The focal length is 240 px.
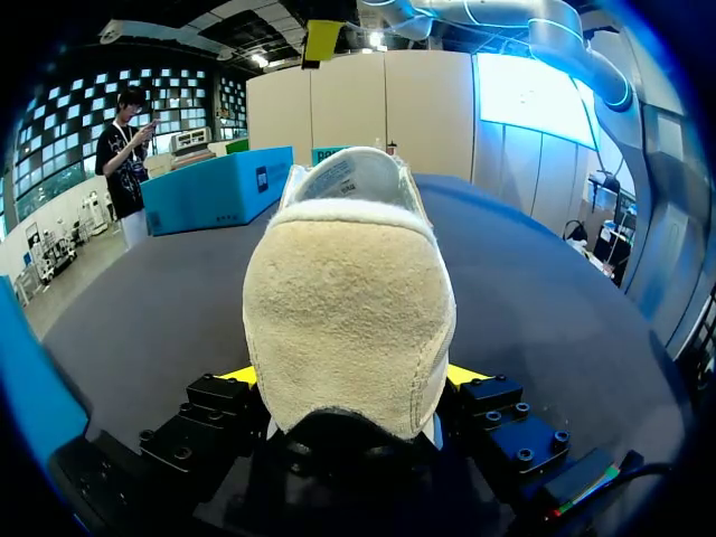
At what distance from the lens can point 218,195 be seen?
377 mm

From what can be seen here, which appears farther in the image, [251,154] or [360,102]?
[360,102]

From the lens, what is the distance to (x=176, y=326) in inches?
7.01

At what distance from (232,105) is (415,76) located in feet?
19.322

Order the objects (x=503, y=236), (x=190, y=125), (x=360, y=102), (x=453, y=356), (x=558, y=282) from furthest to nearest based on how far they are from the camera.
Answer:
(x=190, y=125) → (x=360, y=102) → (x=503, y=236) → (x=558, y=282) → (x=453, y=356)

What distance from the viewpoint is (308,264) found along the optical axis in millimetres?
61

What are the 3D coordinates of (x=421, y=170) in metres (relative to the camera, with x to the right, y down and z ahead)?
(0.609, -0.966, 2.007)

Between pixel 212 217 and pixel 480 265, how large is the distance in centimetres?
47.3

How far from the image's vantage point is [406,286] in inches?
2.37

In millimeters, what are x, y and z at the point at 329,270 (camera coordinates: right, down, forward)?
(-7, -1, 60)

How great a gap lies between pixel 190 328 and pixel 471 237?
385 mm

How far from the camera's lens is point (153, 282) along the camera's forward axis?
246 millimetres

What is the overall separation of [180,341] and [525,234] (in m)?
0.527

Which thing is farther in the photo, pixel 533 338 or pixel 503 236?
pixel 503 236

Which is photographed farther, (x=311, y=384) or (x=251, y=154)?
(x=251, y=154)

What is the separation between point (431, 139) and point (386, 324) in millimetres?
2259

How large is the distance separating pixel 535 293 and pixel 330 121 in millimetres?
2393

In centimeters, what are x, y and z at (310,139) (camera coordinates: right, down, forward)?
(-47.2, -139.3, 213.5)

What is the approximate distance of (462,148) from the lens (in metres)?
1.775

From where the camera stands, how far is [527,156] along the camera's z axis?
1659 mm

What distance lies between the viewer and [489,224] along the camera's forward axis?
0.393 meters

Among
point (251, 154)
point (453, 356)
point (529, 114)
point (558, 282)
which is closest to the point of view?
point (453, 356)

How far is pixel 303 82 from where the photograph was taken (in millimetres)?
1802
